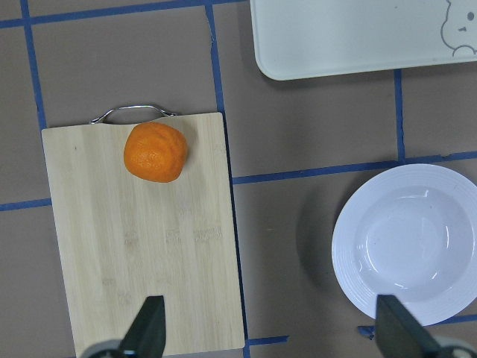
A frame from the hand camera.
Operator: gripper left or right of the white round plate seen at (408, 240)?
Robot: left
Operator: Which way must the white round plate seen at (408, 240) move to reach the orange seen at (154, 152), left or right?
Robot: left
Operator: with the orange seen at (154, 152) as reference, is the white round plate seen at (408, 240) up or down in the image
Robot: down
